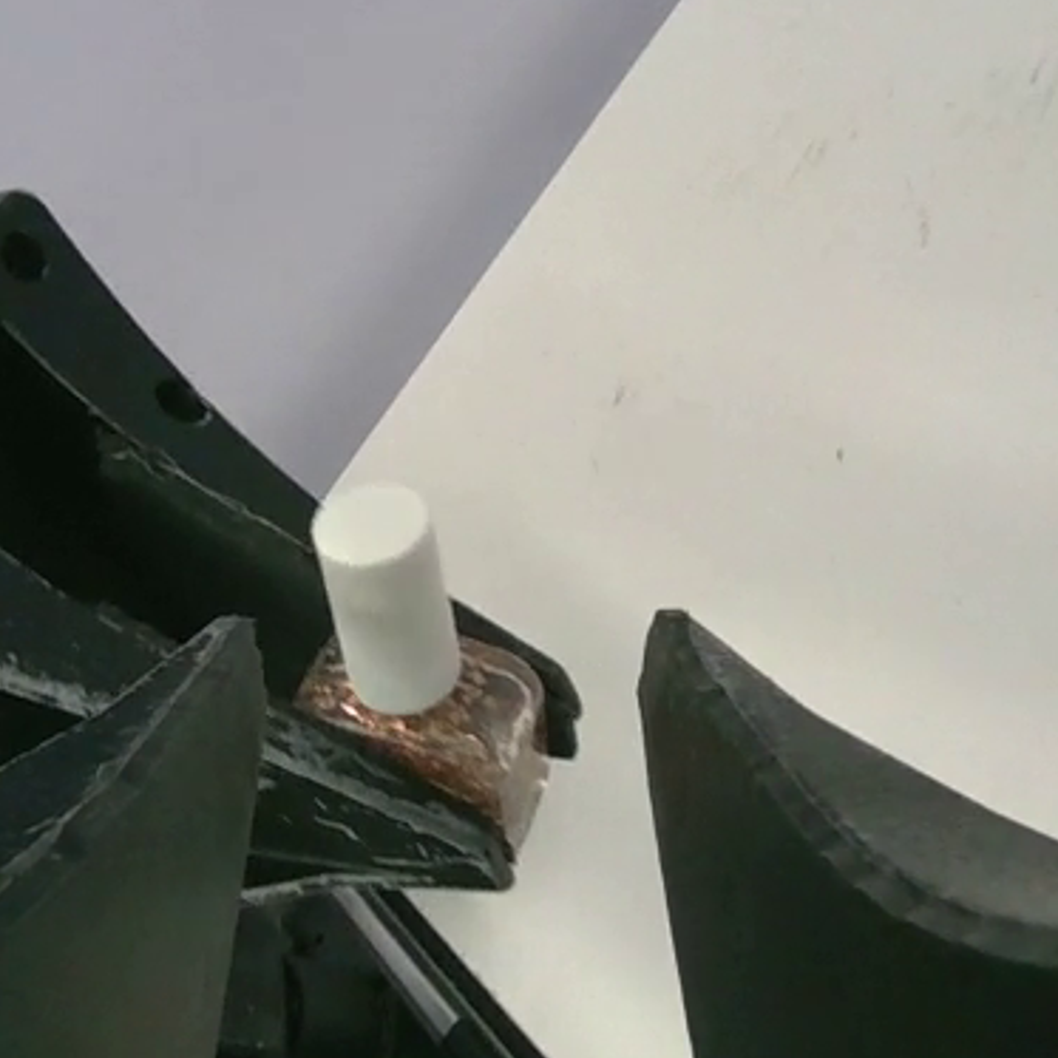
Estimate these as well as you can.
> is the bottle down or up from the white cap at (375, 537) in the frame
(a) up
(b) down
b
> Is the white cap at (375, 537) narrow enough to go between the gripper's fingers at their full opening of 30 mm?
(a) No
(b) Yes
b
